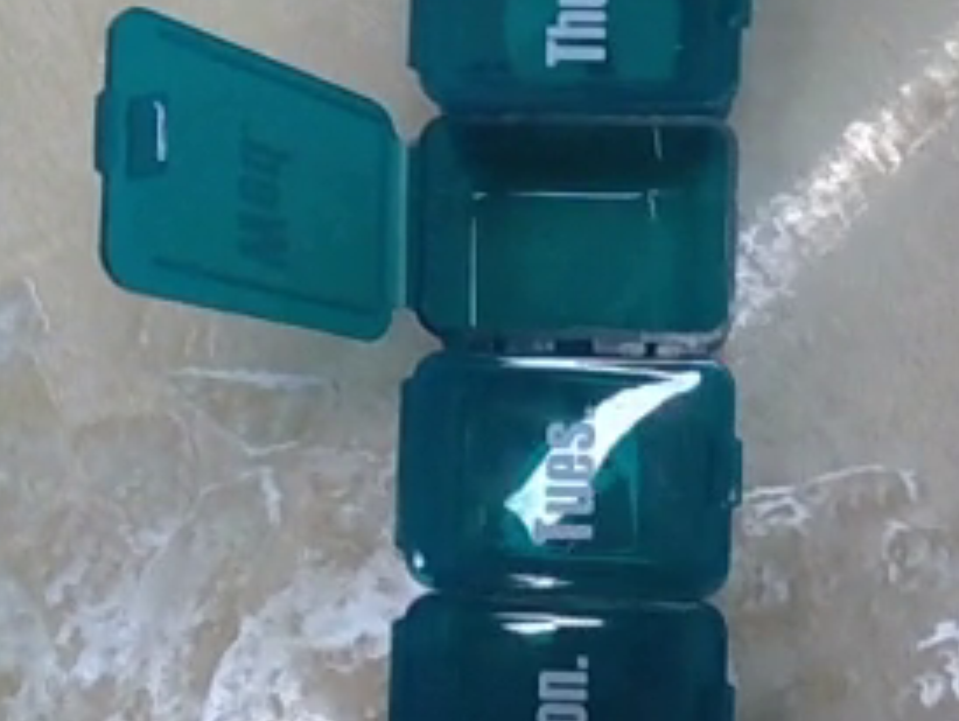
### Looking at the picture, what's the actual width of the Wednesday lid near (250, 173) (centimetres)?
2.8

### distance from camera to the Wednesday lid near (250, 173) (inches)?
5.7

